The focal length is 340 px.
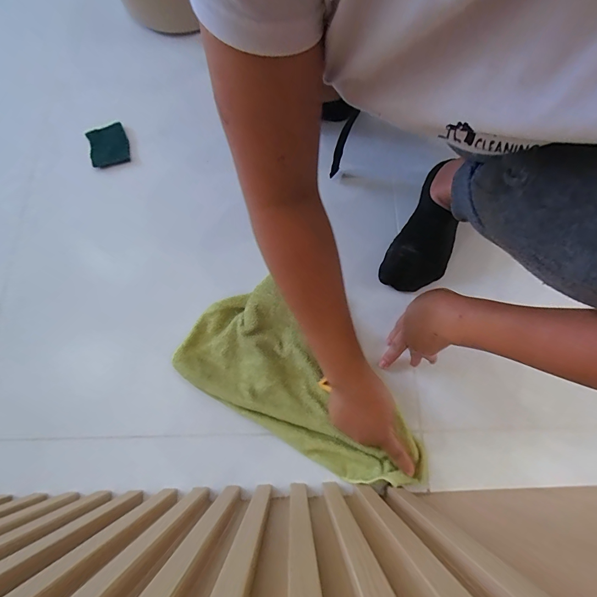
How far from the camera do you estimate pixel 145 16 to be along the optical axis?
583 millimetres

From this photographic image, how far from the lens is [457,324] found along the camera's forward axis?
13.06 inches

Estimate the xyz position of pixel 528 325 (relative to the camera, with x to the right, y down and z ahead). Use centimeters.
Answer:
(19.4, 2.3, 28.9)

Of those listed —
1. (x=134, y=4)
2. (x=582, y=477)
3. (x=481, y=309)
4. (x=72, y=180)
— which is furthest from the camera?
(x=72, y=180)

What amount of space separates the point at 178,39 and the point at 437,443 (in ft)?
2.608

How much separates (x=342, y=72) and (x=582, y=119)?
14.9 cm

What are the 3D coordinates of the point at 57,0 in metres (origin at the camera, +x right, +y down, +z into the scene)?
(-0.361, -0.448, 0.516)

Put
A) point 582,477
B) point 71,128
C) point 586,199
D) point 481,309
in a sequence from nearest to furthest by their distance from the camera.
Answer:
1. point 586,199
2. point 481,309
3. point 582,477
4. point 71,128

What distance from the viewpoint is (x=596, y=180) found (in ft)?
0.622

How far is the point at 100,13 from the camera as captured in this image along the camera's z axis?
0.631 meters

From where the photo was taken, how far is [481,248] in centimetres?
52.0

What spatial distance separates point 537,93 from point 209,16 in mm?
183

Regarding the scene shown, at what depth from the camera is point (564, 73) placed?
15.8 cm

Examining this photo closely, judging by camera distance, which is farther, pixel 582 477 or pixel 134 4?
pixel 134 4

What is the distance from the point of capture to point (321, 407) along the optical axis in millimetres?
456

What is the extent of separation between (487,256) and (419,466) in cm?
31.7

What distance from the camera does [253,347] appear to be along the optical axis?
460 millimetres

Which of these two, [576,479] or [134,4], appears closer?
[576,479]

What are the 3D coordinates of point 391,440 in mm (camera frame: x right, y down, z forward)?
(109, 166, 401)

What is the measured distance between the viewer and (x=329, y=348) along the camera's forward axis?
0.340 meters

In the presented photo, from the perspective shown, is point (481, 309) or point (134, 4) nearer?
point (481, 309)

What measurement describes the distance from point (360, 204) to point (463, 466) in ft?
1.355

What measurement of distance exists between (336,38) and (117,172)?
0.485 m
